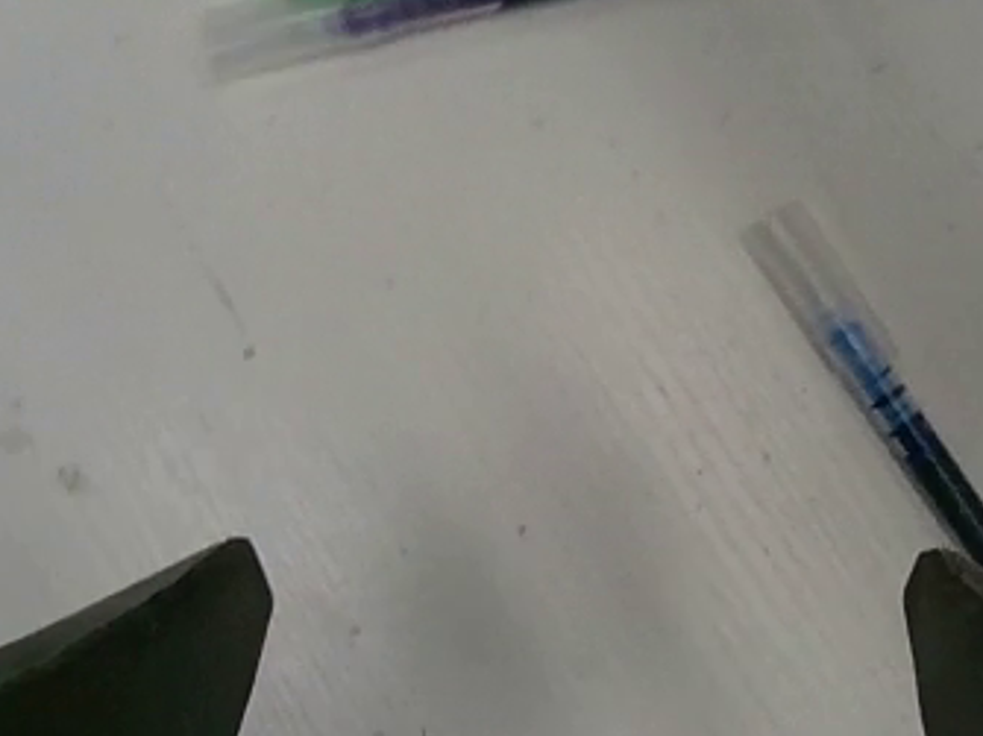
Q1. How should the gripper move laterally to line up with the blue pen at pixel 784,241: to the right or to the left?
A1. Right

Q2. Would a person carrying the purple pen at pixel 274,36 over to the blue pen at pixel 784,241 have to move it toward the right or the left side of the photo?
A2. Right

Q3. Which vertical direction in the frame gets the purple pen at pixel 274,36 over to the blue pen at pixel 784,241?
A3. Down

